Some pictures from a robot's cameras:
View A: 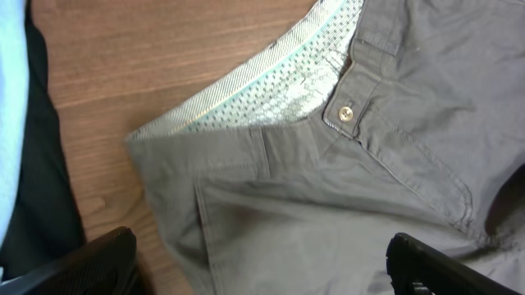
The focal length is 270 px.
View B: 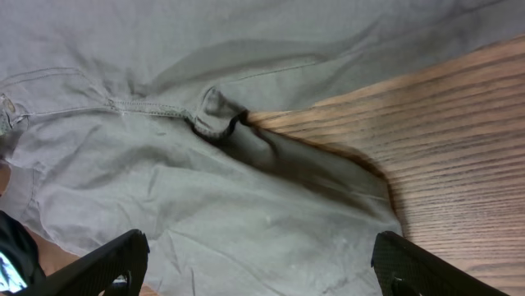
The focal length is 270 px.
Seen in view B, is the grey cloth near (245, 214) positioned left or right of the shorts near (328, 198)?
left
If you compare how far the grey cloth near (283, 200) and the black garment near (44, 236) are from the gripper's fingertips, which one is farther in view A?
the black garment
